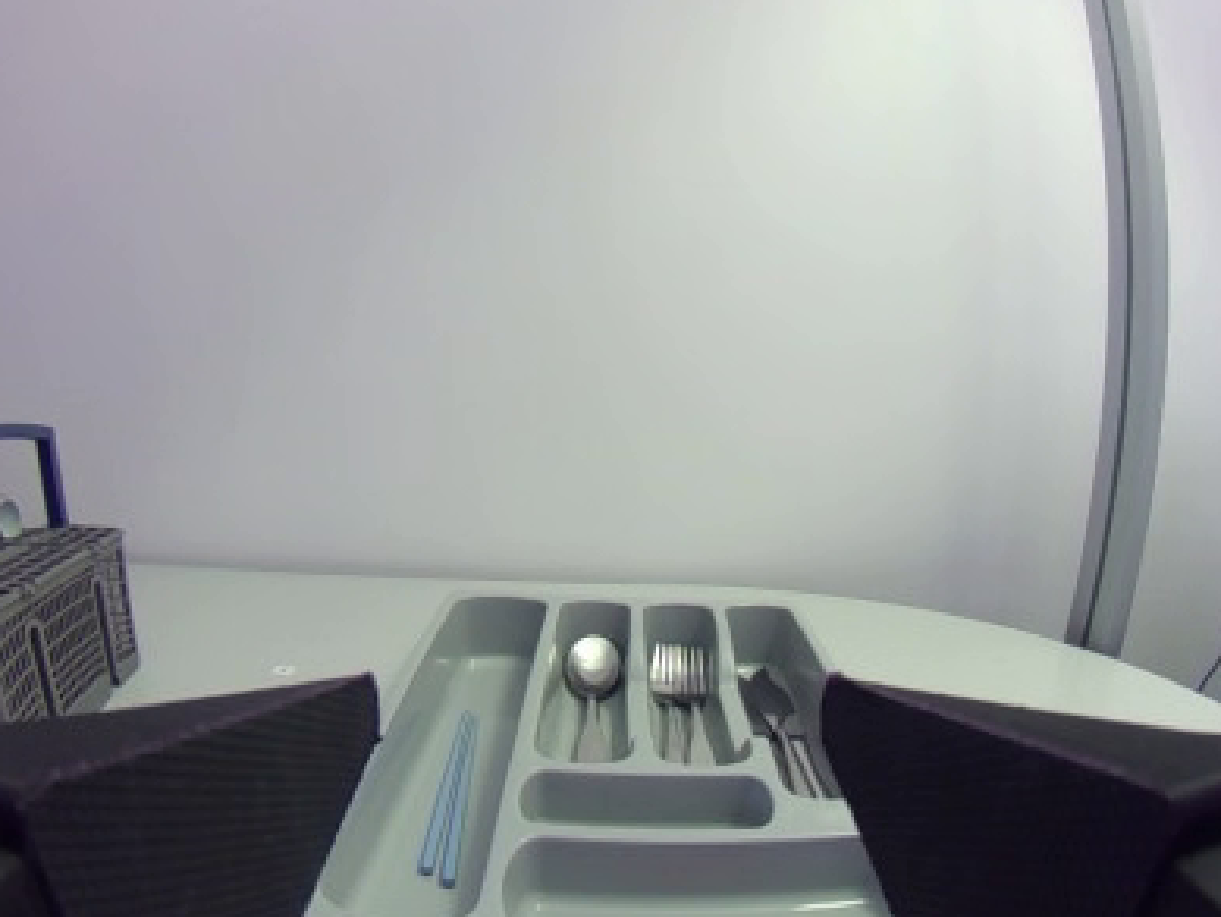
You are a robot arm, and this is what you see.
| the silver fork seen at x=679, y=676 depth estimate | 0.532 m |
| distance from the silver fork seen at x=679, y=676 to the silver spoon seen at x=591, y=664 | 0.068 m |
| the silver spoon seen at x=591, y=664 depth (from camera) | 0.535 m |
